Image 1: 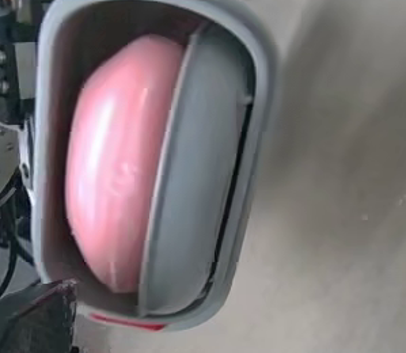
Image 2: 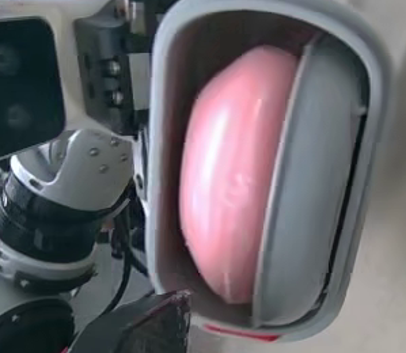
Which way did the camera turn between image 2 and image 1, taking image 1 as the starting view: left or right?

left

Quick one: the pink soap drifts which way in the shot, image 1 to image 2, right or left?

right

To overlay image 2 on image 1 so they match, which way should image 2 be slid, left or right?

left

